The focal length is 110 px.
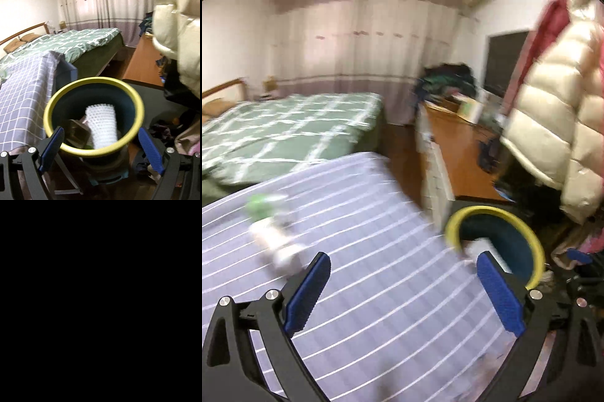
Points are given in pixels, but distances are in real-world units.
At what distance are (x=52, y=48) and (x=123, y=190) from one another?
153.5 centimetres

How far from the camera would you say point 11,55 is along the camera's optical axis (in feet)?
4.613

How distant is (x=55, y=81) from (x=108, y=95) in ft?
0.668

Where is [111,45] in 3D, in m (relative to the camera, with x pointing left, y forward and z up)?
(-0.162, 1.450, 0.796)

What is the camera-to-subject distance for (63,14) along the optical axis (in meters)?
2.481

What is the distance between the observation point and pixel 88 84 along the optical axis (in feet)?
1.081

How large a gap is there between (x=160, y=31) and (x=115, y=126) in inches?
10.86

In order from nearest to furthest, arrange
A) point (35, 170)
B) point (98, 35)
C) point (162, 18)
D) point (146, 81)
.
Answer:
1. point (35, 170)
2. point (162, 18)
3. point (146, 81)
4. point (98, 35)

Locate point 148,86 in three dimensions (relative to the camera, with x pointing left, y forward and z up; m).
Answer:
(-0.238, 0.493, 0.065)

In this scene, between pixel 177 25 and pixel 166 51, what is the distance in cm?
7.1

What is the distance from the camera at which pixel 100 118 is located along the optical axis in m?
0.305

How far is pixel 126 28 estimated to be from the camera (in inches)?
87.29

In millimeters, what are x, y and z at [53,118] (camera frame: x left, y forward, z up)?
(117, 255, -45)

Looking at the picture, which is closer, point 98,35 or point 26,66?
point 26,66

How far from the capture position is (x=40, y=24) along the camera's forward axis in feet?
7.008

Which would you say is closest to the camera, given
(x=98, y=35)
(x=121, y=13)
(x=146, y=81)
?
(x=146, y=81)

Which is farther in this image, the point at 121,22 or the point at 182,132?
the point at 121,22

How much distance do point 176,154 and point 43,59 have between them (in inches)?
17.75

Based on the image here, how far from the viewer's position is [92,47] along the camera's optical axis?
102.9 centimetres

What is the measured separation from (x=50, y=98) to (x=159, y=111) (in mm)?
548

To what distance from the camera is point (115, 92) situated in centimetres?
31.7

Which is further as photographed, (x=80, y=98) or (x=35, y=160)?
(x=80, y=98)

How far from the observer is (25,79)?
29.0cm
